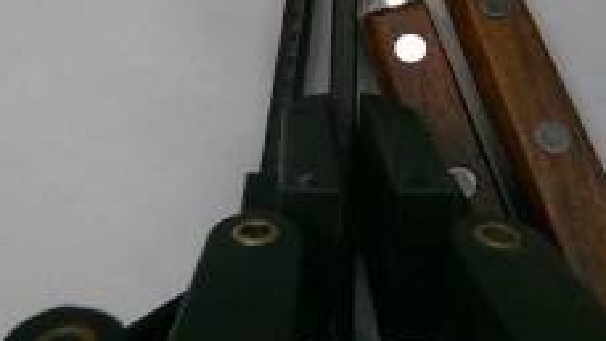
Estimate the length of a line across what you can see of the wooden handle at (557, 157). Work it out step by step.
Actual span ≈ 1.3 cm
Edge pixels: (518, 176), (587, 144)
Span in pixels = √((587 − 518)² + (176 − 144)²) = 76 px
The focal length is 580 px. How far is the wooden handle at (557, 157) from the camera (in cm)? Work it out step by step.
Distance = focal length × actual span ÷ span in pixels = 580 × 1.3 ÷ 76 = 9.9 cm
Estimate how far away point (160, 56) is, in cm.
12.5
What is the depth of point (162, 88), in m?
0.122
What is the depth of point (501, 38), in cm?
10.7
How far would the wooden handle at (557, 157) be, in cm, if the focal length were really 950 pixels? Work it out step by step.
Distance = focal length × actual span ÷ span in pixels = 950 × 1.3 ÷ 76 = 16.2 cm
